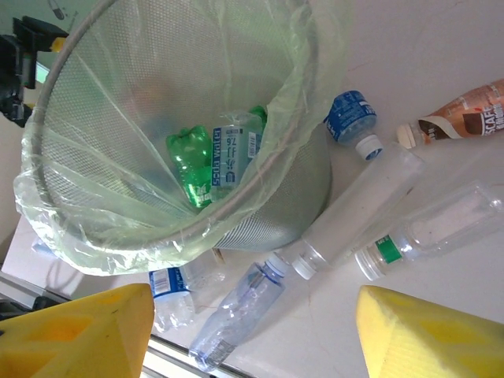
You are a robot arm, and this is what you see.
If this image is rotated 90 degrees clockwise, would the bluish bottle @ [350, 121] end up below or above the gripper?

Below

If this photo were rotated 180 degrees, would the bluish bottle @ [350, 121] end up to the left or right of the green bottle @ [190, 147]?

Left

